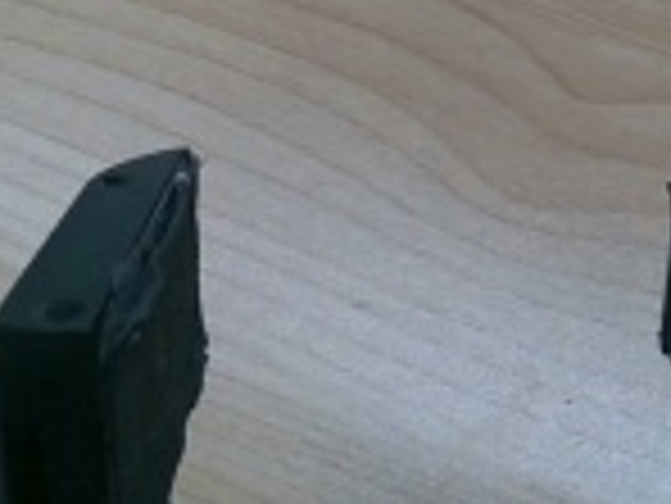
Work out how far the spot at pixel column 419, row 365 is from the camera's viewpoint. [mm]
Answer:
163 millimetres
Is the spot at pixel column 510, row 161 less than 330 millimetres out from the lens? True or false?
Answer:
True
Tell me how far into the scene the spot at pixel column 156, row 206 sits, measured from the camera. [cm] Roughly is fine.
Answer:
9 centimetres
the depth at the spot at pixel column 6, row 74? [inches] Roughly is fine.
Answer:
8 inches
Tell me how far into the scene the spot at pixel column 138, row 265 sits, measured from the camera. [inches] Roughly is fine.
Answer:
3 inches
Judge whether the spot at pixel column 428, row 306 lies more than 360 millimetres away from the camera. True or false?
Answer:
False
